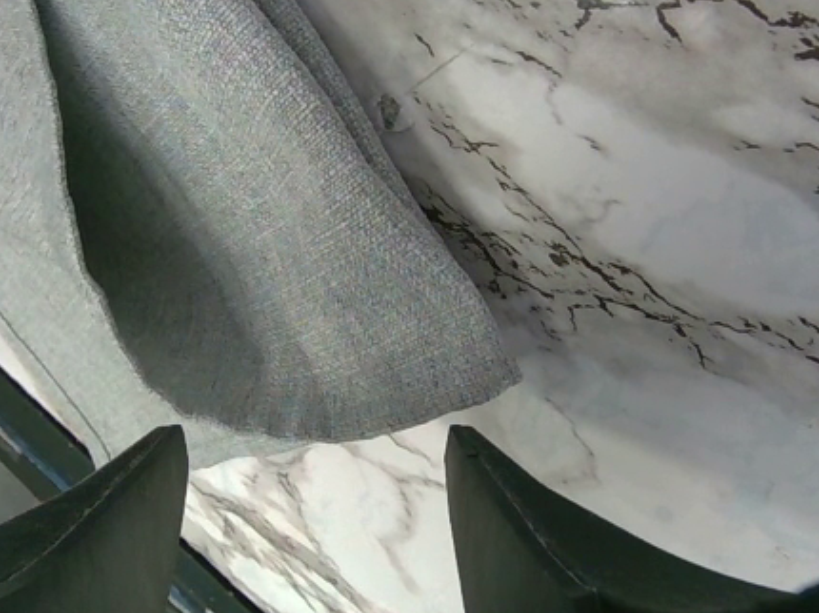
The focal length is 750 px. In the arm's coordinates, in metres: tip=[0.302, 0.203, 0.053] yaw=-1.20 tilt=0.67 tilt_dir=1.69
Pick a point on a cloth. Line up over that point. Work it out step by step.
Cloth: at (218, 259)
Where the gripper would land: (387, 372)
Gap right in the image: about -0.053 m
Gap up in the image: about 0.008 m
Image right, in the arm's axes = (cos(yaw), sin(yaw)) = (cos(-1.20), sin(-1.20)) = (0.362, -0.932)
Image up, in the arm's axes = (-sin(yaw), cos(yaw)) = (0.932, 0.362)
Move = gap right * image right + gap up * image up = -0.053 * (0.362, -0.932) + 0.008 * (0.932, 0.362) = (-0.012, 0.052) m
Target = tip + move = (0.302, 0.203) + (-0.012, 0.052) = (0.290, 0.255) m
Distance to move = sqrt((-0.012)^2 + 0.052^2) = 0.053 m
Lined up before the move (within 0.02 m)? 0.053 >= 0.02, so no
